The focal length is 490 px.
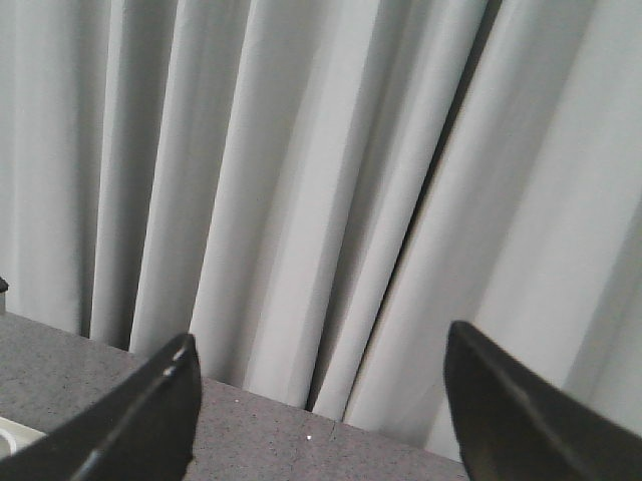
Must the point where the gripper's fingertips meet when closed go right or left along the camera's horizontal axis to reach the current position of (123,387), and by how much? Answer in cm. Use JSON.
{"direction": "left", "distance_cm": 3.7}

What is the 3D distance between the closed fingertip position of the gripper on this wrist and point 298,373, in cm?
57.4

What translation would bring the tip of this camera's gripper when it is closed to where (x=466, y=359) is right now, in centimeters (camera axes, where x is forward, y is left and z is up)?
(-1.8, -2.7, 0.6)

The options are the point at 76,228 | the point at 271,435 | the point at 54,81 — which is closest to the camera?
the point at 271,435

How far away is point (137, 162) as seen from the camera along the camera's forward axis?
2.261 feet

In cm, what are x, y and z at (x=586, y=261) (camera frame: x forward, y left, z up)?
(57.0, -30.7, -3.7)

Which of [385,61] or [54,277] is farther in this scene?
[54,277]

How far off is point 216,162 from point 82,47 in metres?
0.227

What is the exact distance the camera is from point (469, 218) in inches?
23.69

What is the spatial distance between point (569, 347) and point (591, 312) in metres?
0.050

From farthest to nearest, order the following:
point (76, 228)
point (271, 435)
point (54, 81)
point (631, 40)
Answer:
point (76, 228) → point (54, 81) → point (271, 435) → point (631, 40)

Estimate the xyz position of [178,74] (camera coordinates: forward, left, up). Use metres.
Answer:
(0.617, 0.174, 0.192)

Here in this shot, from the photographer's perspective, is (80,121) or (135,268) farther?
(135,268)

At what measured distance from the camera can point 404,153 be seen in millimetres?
591

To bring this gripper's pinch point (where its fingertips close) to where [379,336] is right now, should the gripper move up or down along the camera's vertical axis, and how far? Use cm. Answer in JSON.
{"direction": "down", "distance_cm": 10.7}

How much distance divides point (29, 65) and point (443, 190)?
0.550 m

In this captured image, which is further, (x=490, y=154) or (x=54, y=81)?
(x=54, y=81)

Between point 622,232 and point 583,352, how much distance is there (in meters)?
0.150

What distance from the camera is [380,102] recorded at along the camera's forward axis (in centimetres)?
61.2

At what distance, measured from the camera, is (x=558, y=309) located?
591 mm

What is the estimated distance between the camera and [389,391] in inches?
25.80

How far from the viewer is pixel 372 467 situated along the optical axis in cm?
59.6

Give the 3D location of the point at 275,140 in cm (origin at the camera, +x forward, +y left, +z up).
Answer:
(63.8, 5.5, 11.4)

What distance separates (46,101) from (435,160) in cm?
51.1

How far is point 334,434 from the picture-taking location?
0.639 m

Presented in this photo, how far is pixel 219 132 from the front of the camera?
66.2 cm
